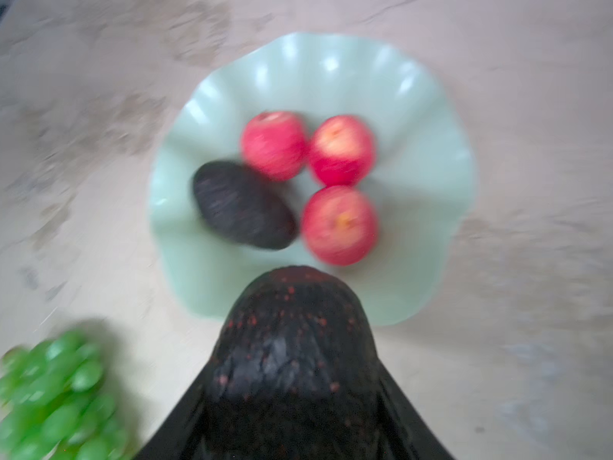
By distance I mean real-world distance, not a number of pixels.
Please determine how far apart pixel 148,374 and pixel 81,366 are. Answer: Roughly 5.0 cm.
Please determine how far apart pixel 574,211 and pixel 86,134 are. Answer: Roughly 50.3 cm.
Please determine how far apart pixel 401,383 and pixel 235,45 are. Answer: Roughly 37.2 cm.
Depth to pixel 401,383, please. Answer: Pixel 401,383 sits about 19.2 cm away.
Pixel 81,366 — depth? Answer: Maybe 19.8 cm.
Find the depth of pixel 148,374. Answer: 22.1 cm or so.
Report the depth difference of pixel 235,45 with respect to pixel 574,211. Answer: Estimated 10.6 cm.
depth of pixel 86,134 relative to pixel 519,182, how much more Answer: Estimated 9.6 cm.
